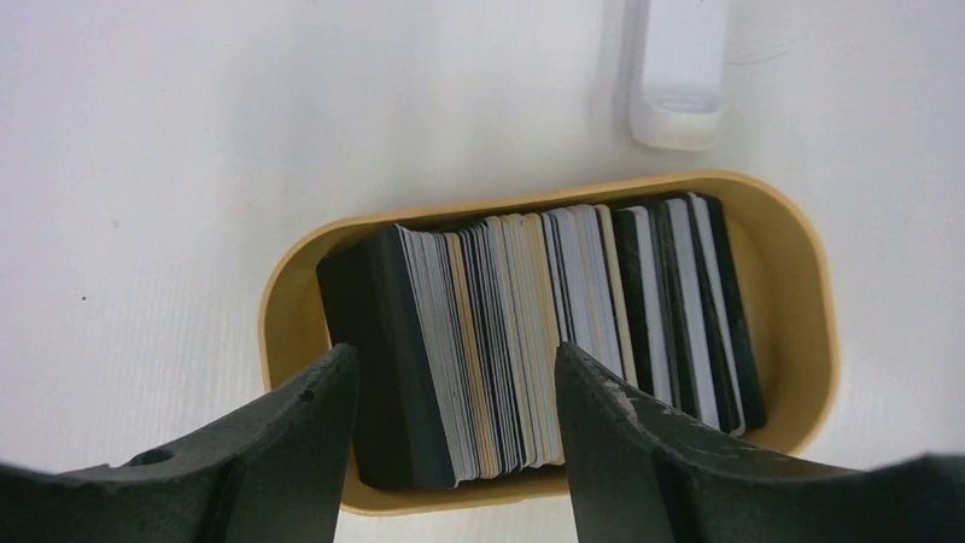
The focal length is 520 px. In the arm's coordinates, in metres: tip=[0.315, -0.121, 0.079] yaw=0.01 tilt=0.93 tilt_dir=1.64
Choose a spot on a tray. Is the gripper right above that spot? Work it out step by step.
Tray: pixel (305, 258)
Spot straight below the gripper: (460, 350)
Gap right in the image ≈ -0.056 m
Gap up in the image ≈ 0.033 m
Image right, in the arm's axes = (cos(yaw), sin(yaw)) = (cos(0.01), sin(0.01)) = (1.000, 0.010)
Image up, in the arm's axes = (-sin(yaw), cos(yaw)) = (-0.010, 1.000)
Move = gap right × image right + gap up × image up = -0.056 × (1.000, 0.010) + 0.033 × (-0.010, 1.000) = (-0.056, 0.032) m
Target = tip + move = (0.315, -0.121) + (-0.056, 0.032) = (0.259, -0.089) m
Distance to move = √((-0.056)² + 0.032²) = 0.064 m
Lined up (within 0.02 m)? 0.064 ≥ 0.02, so no
